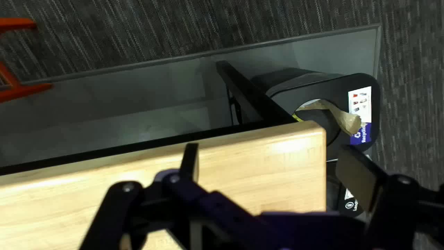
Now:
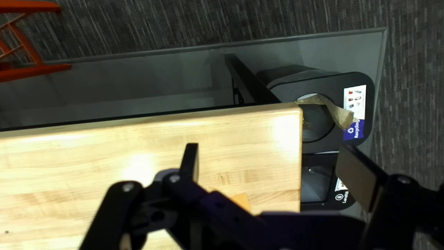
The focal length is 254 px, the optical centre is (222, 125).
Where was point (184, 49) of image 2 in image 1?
[173, 59]
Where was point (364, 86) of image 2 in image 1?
[369, 87]
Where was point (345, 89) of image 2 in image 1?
[349, 92]
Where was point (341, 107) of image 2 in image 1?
[346, 111]
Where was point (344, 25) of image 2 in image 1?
[338, 24]
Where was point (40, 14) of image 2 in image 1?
[14, 31]
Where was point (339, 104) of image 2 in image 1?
[344, 108]
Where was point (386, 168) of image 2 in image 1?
[388, 167]
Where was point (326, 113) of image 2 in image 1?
[330, 118]
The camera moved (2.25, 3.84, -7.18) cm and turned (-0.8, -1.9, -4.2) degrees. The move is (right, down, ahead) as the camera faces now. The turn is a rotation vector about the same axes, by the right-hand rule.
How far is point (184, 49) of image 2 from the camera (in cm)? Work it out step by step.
Same point in image 1: (173, 59)
Lens distortion: small
Corrected for the turn = (173, 59) rotated by (0.8, 1.9, 4.2) degrees = (187, 52)
Disparity in x = 187 - 184 = 3 px, too small to triangulate
Depth ≈ 129.7 cm
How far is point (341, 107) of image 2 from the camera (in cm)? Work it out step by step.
Same point in image 1: (346, 111)
Lens distortion: small
Corrected for the turn = (346, 111) rotated by (0.8, 1.9, 4.2) degrees = (358, 117)
Disparity in x = 358 - 341 = 17 px
Pixels from centre = 358 - 222 = 136 px
Depth = (focal length * move right - pixels from centre * move ahead) / disparity = (254 * 2.25 - 136 * (-7.18)) / 17 = (571.5 - (-976.48)) / 17 = 1547.98 / 17 = 91.1 cm
